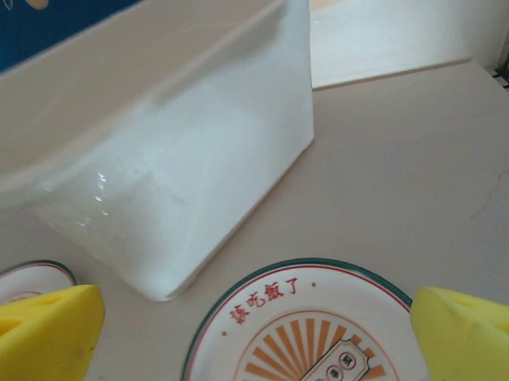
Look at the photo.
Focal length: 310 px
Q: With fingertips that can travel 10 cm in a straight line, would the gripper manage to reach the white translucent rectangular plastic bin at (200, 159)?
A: No
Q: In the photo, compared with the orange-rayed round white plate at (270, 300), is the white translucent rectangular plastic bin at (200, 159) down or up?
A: Up
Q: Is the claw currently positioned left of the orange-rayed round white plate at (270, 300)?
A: Yes
